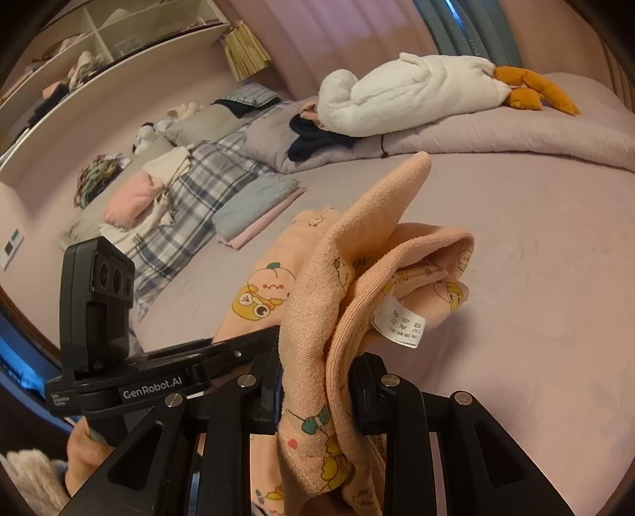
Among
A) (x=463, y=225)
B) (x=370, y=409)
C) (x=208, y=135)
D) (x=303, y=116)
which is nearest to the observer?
(x=370, y=409)

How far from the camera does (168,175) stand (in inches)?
27.76

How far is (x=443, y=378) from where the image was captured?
0.188 m

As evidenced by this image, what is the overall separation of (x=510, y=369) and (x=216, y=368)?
0.767ft

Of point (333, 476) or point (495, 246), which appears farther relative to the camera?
point (495, 246)

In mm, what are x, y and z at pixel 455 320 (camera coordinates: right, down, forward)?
(140, 48, 218)

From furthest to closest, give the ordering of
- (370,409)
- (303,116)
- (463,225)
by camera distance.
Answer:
(303,116) → (463,225) → (370,409)

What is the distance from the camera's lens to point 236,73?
110.1cm

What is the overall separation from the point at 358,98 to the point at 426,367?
55.3 cm

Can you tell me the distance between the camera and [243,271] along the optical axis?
0.492m

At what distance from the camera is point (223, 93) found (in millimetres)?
1115

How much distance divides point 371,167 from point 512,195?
13.96 inches

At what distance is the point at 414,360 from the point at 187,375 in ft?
0.642

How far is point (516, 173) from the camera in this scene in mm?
305

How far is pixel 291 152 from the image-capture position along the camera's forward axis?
0.710 meters

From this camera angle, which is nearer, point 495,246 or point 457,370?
point 457,370

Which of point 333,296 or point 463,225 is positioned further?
point 463,225

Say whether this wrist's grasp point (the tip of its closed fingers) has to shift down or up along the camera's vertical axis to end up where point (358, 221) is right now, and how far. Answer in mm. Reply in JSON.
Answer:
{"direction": "up", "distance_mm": 55}

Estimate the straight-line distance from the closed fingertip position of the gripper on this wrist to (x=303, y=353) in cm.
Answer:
5.6

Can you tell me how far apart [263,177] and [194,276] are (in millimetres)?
342

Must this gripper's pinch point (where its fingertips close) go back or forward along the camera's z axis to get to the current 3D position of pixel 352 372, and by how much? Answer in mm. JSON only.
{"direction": "back", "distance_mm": 43}

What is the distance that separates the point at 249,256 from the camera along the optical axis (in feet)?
1.715

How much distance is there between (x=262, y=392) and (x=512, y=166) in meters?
0.521

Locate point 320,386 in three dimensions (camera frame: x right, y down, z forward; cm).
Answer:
(0.1, 3.7, 7.5)

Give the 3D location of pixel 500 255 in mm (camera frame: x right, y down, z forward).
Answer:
(217, -20, 231)

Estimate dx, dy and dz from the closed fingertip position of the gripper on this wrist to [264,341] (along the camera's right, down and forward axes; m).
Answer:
(-0.033, 0.005, 0.012)

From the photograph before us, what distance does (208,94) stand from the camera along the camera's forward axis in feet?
3.477
